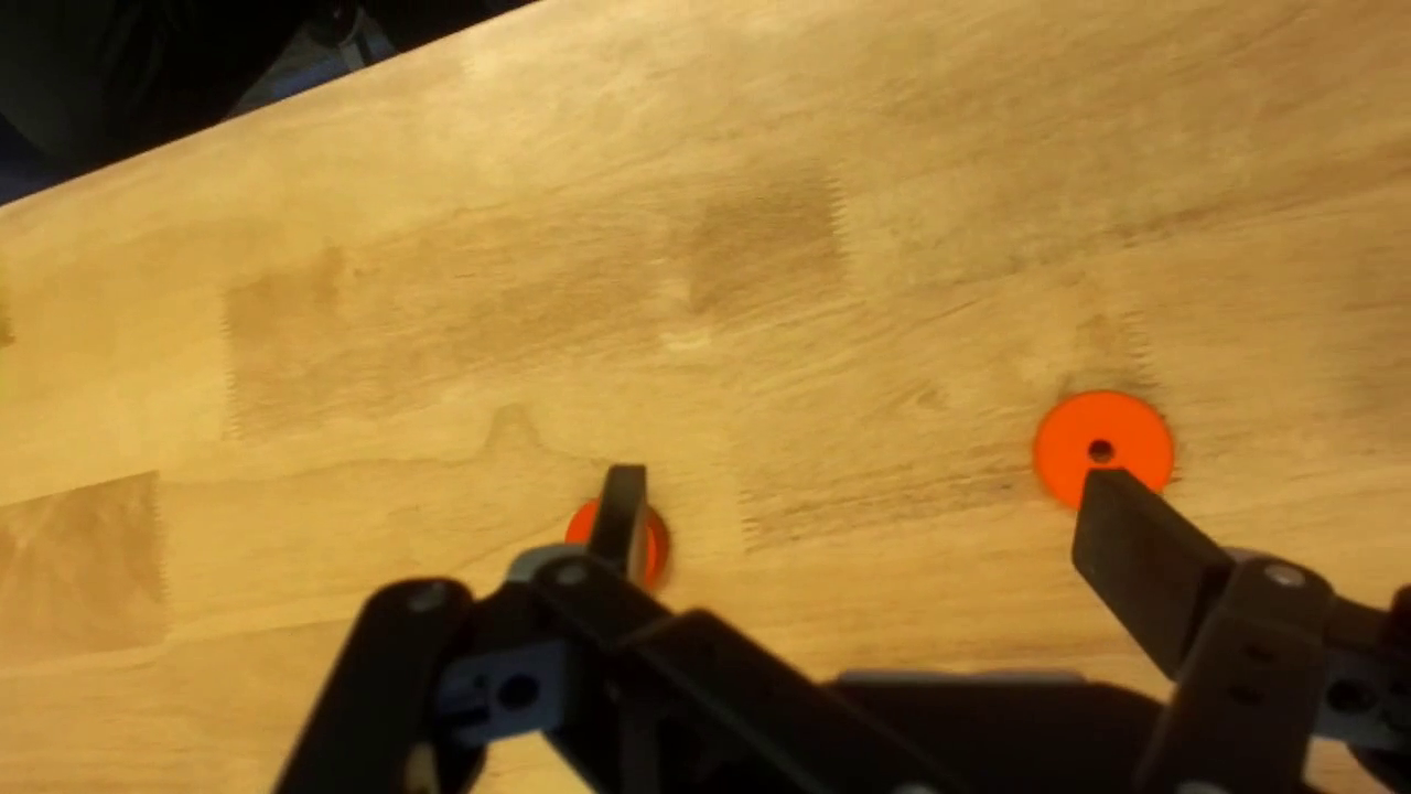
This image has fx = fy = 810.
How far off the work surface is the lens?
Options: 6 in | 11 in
11 in
